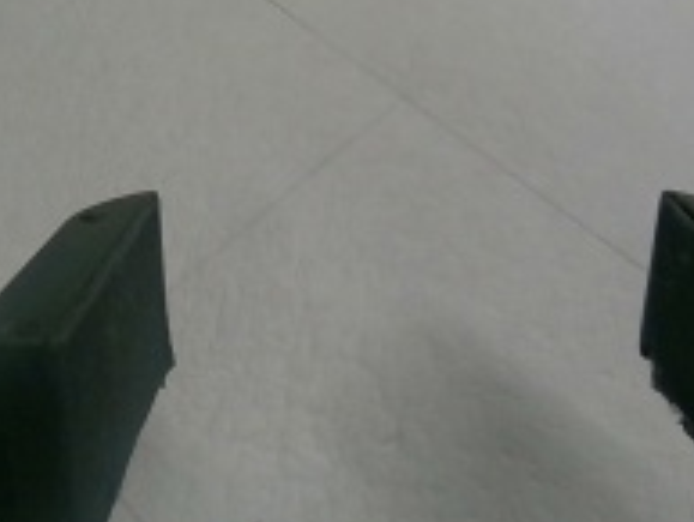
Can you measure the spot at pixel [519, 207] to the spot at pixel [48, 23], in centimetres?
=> 11.9 centimetres
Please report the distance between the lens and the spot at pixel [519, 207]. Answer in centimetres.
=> 15.7 centimetres
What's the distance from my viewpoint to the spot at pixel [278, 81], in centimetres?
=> 17.3 centimetres
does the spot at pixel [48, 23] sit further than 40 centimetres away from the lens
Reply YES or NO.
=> NO
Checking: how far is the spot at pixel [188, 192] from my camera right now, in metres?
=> 0.159 metres
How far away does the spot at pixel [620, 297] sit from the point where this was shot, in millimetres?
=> 147 millimetres
